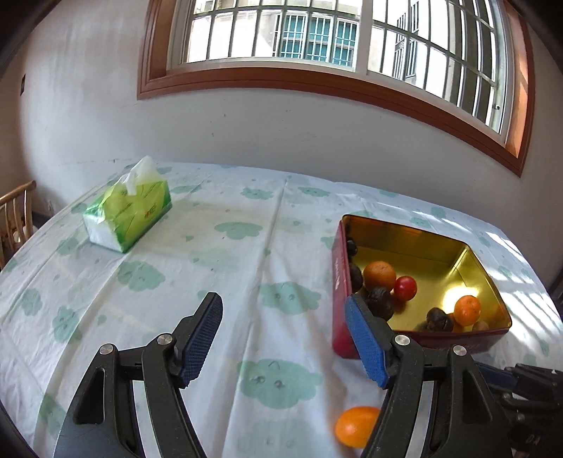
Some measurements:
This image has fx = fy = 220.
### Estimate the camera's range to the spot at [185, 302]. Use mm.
Along the camera's viewing axis, the spot at [185, 302] is 199 mm out.

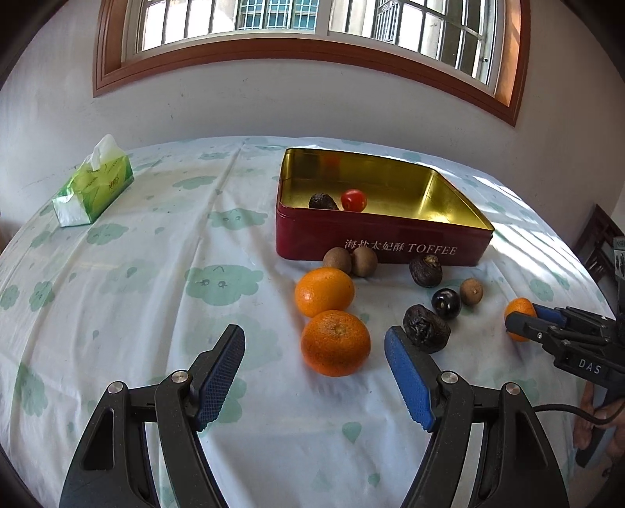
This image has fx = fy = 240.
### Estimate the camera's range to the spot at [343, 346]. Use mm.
Along the camera's viewing axis, the spot at [343, 346] is 125 mm out.

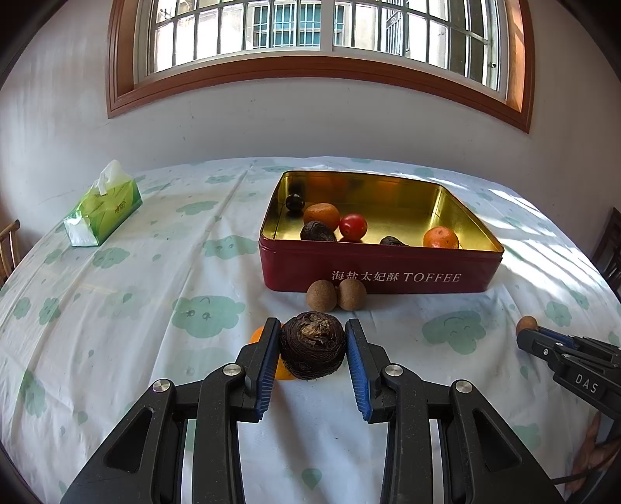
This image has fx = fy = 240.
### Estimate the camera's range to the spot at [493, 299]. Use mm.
Along the camera's viewing axis, the spot at [493, 299] is 196 mm out.

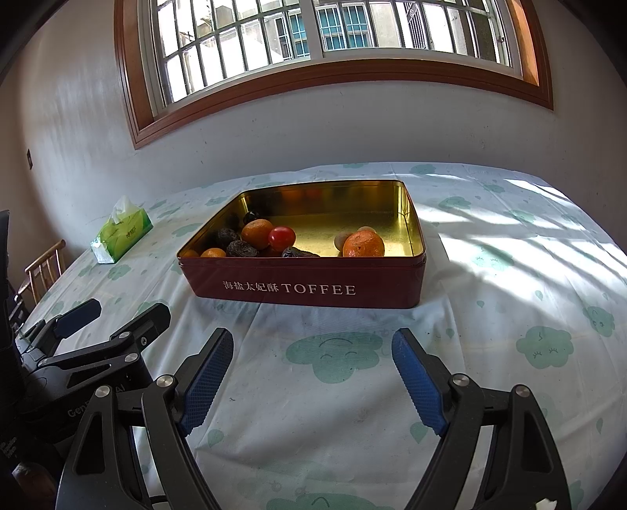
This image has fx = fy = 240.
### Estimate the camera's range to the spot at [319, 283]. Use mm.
Along the camera's viewing axis, the spot at [319, 283] is 187 mm out.

